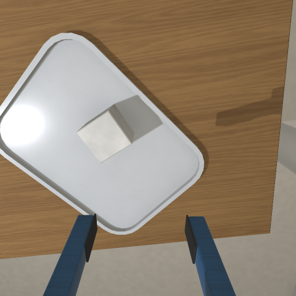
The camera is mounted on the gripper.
To center the block on the tool axis, the gripper moves 0.042 m to the left and 0.039 m up.
Looking down the gripper's axis, the fingertips are behind the block by 0.108 m.
